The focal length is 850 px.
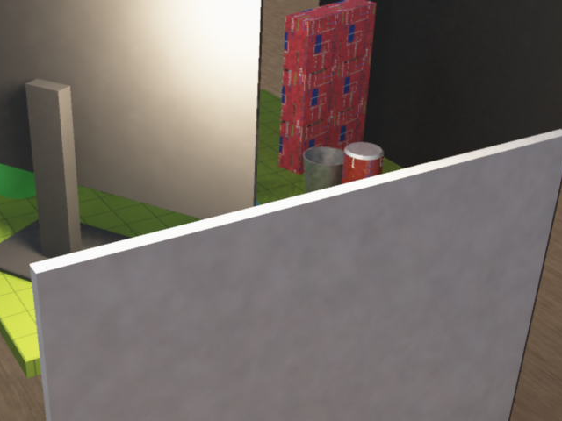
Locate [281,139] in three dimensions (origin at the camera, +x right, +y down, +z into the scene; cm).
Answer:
(0.1, -13.4, 158.9)

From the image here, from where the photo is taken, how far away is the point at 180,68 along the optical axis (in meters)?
1.058

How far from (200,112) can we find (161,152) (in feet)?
0.298

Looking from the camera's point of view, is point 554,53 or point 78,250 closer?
point 78,250

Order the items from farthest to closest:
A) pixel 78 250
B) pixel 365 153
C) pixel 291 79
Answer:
1. pixel 291 79
2. pixel 365 153
3. pixel 78 250

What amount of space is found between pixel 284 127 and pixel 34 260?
539mm

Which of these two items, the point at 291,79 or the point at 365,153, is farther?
the point at 291,79

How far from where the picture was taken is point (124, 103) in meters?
1.119

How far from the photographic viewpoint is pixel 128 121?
1128mm

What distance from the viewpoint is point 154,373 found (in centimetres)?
103.0

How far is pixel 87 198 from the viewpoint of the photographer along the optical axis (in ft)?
4.802

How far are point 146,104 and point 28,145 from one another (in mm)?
229

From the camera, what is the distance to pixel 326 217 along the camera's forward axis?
1.082m

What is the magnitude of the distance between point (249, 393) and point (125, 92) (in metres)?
0.432

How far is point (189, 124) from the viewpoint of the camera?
108.6 cm

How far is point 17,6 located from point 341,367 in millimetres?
671

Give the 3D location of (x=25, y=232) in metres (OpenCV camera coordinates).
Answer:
(-0.399, 0.035, 1.329)

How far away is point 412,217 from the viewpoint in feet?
3.856

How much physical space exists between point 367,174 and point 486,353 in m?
0.366

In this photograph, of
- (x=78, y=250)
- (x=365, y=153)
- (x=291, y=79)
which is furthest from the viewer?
(x=291, y=79)

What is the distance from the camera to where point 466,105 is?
1669mm

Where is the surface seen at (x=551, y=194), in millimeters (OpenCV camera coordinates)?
(425, -26, 1338)
